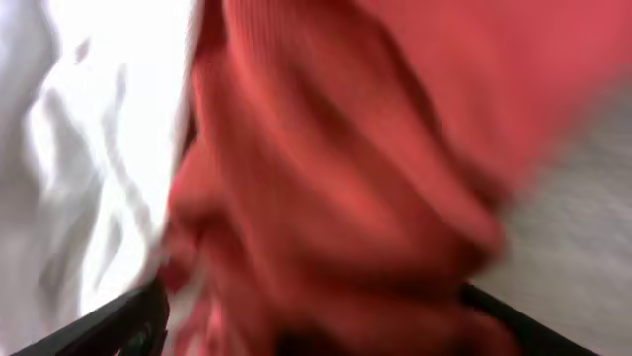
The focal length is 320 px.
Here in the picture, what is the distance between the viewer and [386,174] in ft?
0.316

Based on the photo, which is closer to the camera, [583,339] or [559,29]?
[559,29]

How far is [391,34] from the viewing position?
0.299 feet

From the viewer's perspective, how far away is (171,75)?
114 mm

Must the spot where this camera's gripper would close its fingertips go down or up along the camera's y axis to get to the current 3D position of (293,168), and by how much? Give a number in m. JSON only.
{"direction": "up", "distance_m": 0.038}

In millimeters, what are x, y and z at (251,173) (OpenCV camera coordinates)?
(-20, -1, 104)

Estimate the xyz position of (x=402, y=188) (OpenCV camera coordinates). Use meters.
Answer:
(0.027, 0.003, 0.096)

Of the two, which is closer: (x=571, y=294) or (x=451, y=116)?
(x=451, y=116)

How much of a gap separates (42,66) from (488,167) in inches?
7.16

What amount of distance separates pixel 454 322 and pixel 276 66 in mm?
90

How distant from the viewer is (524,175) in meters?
0.097

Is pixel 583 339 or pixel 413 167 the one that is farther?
pixel 583 339

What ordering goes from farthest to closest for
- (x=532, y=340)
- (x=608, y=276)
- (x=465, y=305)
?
1. (x=608, y=276)
2. (x=465, y=305)
3. (x=532, y=340)

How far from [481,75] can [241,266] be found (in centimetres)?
9.4

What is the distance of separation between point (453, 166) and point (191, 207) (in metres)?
0.087

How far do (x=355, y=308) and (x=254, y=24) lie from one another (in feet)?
0.299

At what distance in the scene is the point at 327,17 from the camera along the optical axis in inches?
3.65

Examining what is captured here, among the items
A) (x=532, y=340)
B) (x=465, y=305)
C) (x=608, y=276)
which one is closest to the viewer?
(x=532, y=340)

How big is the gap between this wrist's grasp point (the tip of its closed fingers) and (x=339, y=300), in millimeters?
10

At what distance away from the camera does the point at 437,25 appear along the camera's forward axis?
0.086 m

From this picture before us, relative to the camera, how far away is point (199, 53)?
0.108 meters

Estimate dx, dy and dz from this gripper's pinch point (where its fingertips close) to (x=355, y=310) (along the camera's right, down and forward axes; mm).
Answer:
(13, 5, 2)

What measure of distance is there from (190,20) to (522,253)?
0.139 meters

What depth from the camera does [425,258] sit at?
0.096 m

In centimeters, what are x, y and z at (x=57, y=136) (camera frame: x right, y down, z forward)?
(-11.7, -1.8, 14.5)

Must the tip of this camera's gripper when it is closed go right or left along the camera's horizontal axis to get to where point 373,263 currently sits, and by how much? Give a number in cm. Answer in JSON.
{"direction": "right", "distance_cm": 1.9}

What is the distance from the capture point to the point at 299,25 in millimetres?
94
